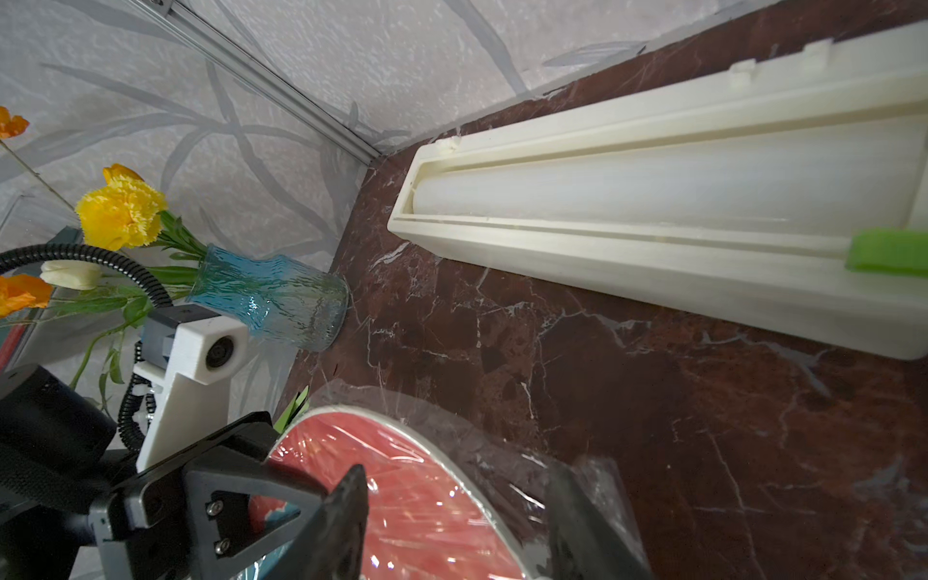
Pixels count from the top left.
Question: How far past the fingertips, in the pointing direction, is the plastic wrap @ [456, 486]?
Answer: 1.7cm

Question: In the wrist camera image, does the gripper need to move up or down to point straight at the plastic wrap?
(A) up
(B) down
Answer: (B) down

